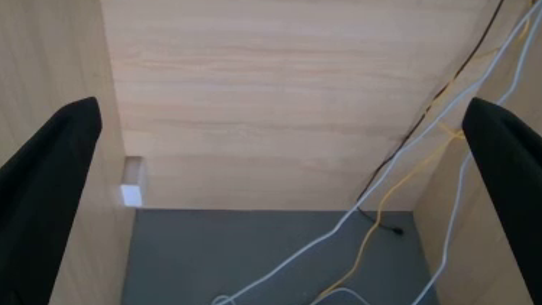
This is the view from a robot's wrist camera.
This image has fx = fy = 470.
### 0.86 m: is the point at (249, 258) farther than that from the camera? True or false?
true

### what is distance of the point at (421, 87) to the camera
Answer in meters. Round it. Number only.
0.98

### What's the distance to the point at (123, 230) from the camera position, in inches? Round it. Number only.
42

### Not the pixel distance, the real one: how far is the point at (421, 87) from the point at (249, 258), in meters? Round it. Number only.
0.56

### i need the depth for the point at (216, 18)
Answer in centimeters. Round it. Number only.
82

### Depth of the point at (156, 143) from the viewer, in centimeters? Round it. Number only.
104

